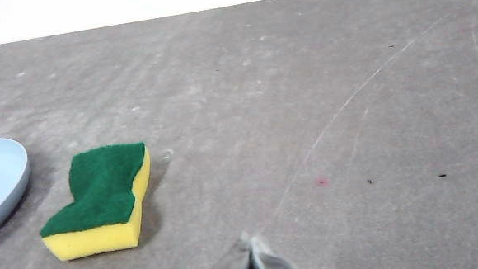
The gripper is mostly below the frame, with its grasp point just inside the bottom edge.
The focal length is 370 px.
What is the Euclidean distance from the gripper fingertips to the sponge at [103, 198]? Measure in centimeters. A rough figure will do.
20 cm
